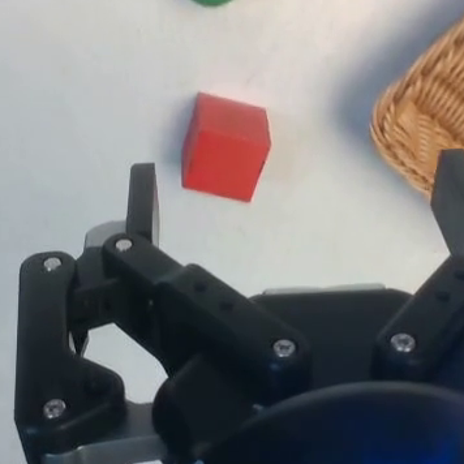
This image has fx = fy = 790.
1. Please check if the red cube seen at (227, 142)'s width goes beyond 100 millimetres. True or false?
false
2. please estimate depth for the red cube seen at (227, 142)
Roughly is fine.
about 0.52 metres
